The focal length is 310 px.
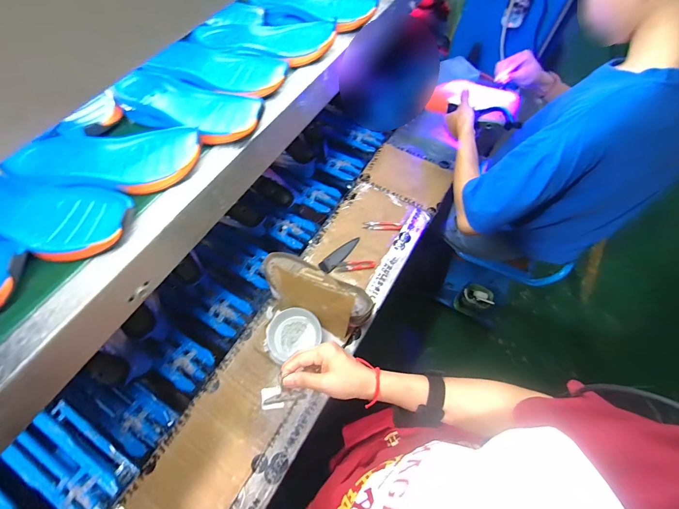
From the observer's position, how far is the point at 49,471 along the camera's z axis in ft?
2.080

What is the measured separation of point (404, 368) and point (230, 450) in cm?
104.1

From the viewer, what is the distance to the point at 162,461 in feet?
1.978

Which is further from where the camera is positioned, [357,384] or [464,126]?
[464,126]

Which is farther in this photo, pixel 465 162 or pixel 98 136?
pixel 465 162

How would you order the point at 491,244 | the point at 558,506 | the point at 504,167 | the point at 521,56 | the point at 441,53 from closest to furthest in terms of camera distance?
the point at 558,506
the point at 504,167
the point at 521,56
the point at 491,244
the point at 441,53

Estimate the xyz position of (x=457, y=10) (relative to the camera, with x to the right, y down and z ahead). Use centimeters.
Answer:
(40.5, -83.8, 106.6)

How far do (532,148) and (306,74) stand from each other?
1.441 feet

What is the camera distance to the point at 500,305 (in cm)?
136.9

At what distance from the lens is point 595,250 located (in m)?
1.555

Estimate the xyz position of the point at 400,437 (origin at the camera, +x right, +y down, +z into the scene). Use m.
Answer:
(0.102, 0.304, 0.516)

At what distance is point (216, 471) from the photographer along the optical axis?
597 mm

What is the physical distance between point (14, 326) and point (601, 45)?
1052 mm

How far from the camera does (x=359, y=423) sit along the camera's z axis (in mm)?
696

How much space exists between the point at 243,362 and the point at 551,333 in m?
1.382

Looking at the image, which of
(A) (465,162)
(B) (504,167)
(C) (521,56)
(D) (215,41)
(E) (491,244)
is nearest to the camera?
(D) (215,41)

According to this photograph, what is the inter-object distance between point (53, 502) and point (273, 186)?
2.709ft

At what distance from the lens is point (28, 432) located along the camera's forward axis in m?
0.657

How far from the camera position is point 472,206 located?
649mm

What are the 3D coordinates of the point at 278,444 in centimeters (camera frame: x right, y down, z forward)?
(-12.2, 37.9, 61.9)

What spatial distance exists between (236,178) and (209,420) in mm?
494

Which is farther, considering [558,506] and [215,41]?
[215,41]

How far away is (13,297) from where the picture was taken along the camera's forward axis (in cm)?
35.1
